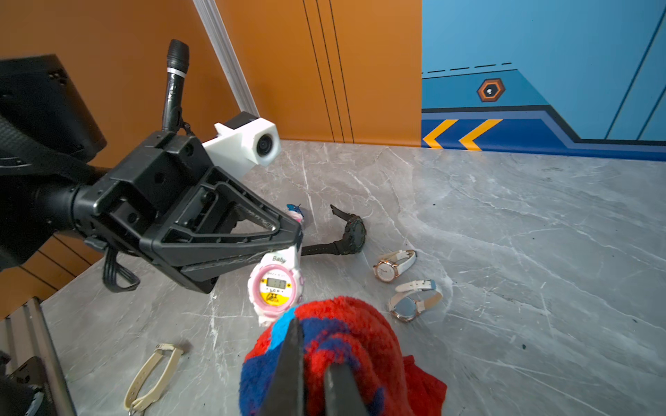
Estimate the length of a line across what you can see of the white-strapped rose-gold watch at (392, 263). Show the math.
Actual size ≈ 6.9 cm
Opposite edges: (376, 277), (411, 249)
Size in the image = √((411 − 376)² + (277 − 249)²) = 45 px
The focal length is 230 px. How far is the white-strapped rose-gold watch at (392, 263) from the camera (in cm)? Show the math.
Distance from the camera = focal length × actual size ÷ size in the image = 230 × 6.9 ÷ 45 = 35.3 cm
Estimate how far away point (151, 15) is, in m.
0.61
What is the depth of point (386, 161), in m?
0.58
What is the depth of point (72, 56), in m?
0.51
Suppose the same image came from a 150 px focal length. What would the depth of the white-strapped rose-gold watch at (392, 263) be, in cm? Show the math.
Distance from the camera = focal length × actual size ÷ size in the image = 150 × 6.9 ÷ 45 = 23.0 cm
